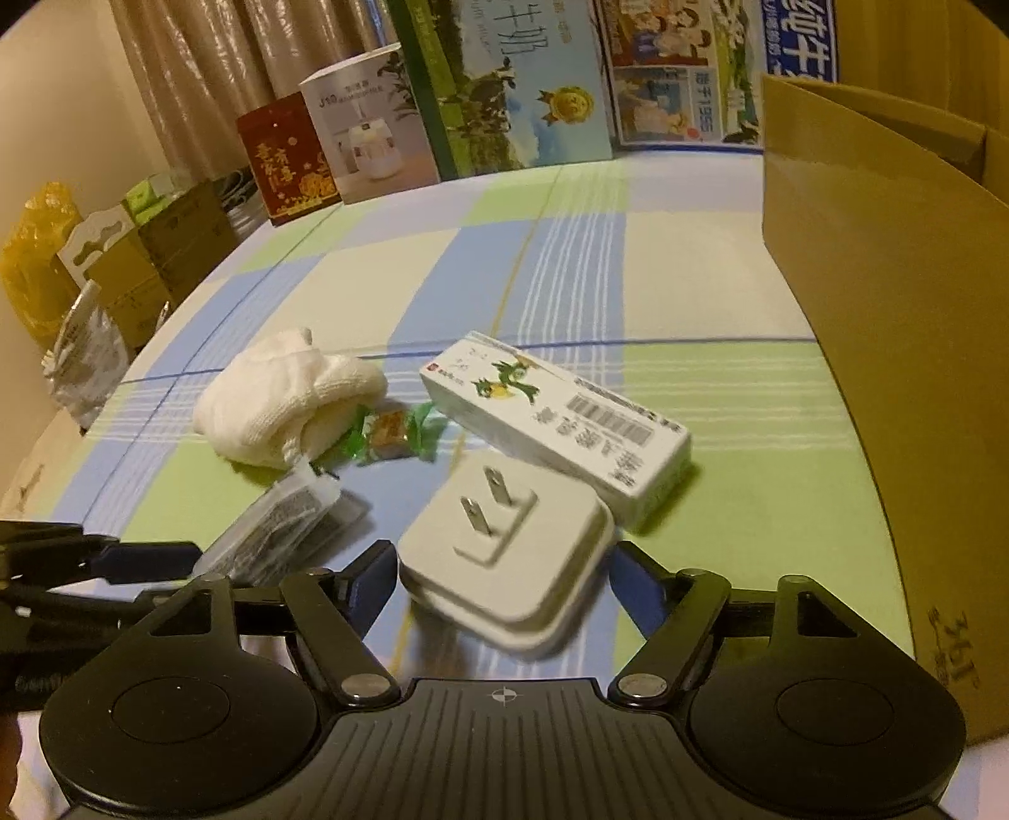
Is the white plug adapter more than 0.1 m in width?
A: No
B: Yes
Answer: A: No
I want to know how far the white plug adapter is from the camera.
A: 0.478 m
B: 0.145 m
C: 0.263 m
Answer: B: 0.145 m
